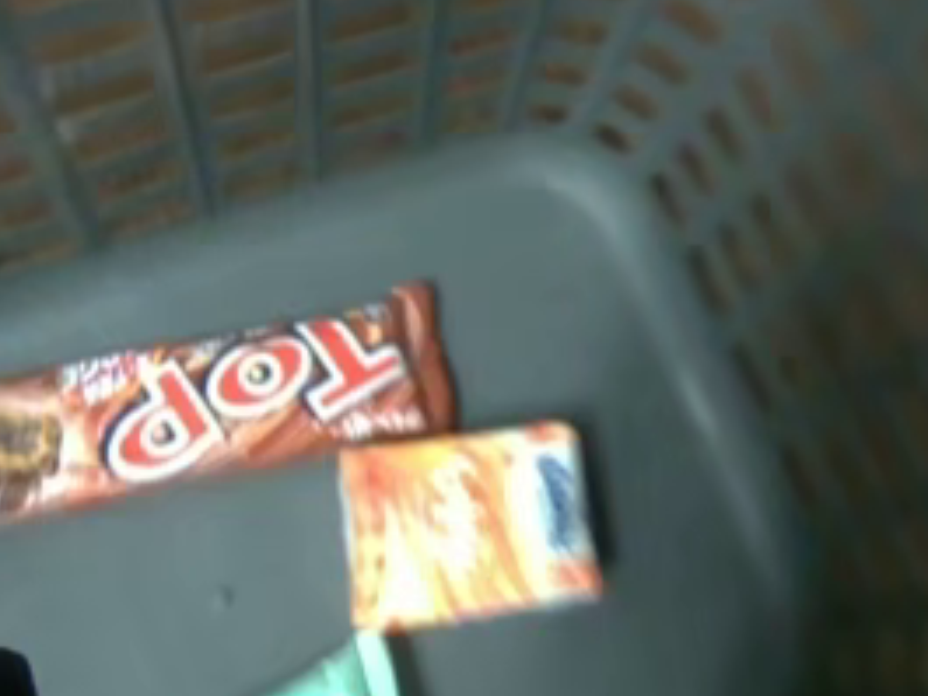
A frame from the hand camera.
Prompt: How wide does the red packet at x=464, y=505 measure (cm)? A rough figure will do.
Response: approx. 7cm

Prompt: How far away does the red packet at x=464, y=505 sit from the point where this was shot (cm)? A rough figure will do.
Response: approx. 35cm

